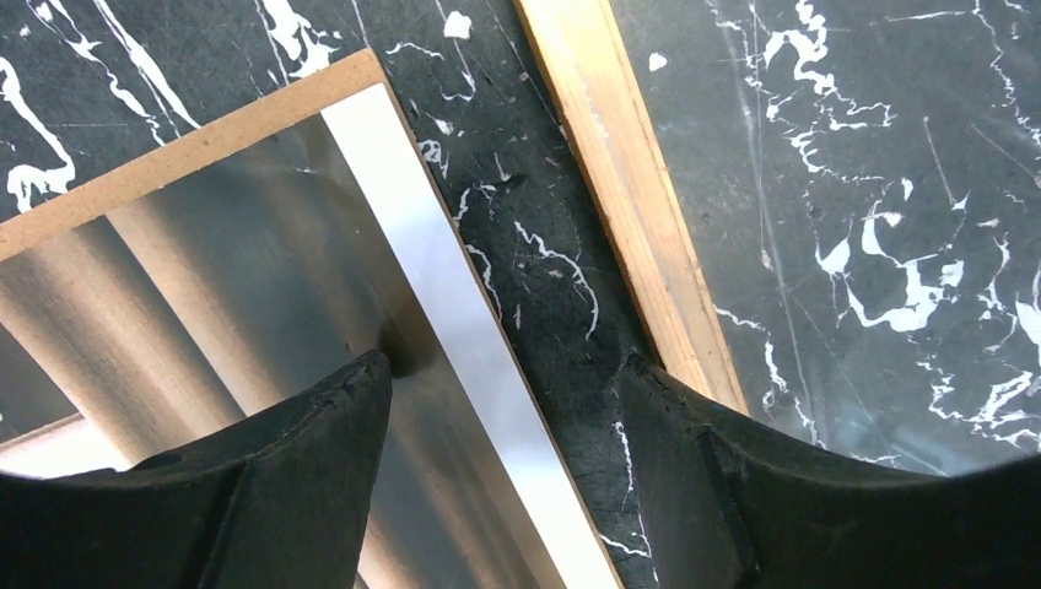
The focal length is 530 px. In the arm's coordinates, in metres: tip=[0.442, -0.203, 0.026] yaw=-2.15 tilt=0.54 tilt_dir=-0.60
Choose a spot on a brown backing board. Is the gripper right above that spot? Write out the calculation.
Brown backing board: at (572, 30)
Going straight down, the gripper lands at: (502, 360)
Gap right in the image ≈ 0.016 m
Gap up in the image ≈ 0.085 m
Image right, in the arm's axes = (cos(yaw), sin(yaw)) = (cos(-2.15), sin(-2.15)) = (-0.547, -0.837)
Image up, in the arm's axes = (-sin(yaw), cos(yaw)) = (0.837, -0.547)
Move = gap right × image right + gap up × image up = 0.016 × (-0.547, -0.837) + 0.085 × (0.837, -0.547) = (0.062, -0.060) m
New position = tip + move = (0.442, -0.203) + (0.062, -0.060) = (0.504, -0.263) m
Distance to move = √(0.062² + (-0.060)²) = 0.086 m
Lined up (within 0.02 m)? 0.086 ≥ 0.02, so no
